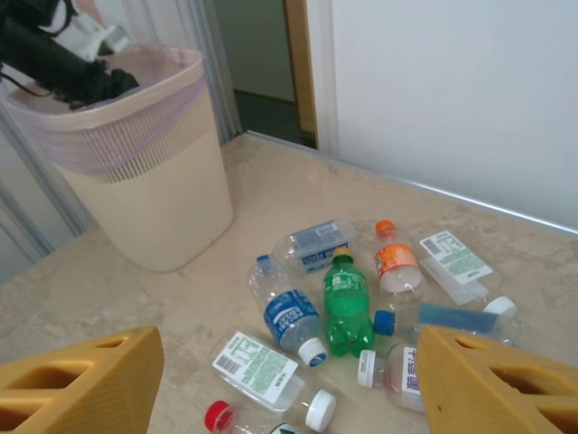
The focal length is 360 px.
**Question:** how wide the green bottle located at column 348, row 303 is?
**Answer:** 0.060m

**Question:** Farther one, the white-labelled bottle located at column 257, row 366 or the ribbed bin?
**Answer:** The ribbed bin

**Question:** What's the camera depth reading for the blue-labelled bottle located at column 289, row 316?
**Answer:** 0.440m

**Question:** From the camera, how far is the green bottle located at column 348, row 303?
**Answer:** 0.453m

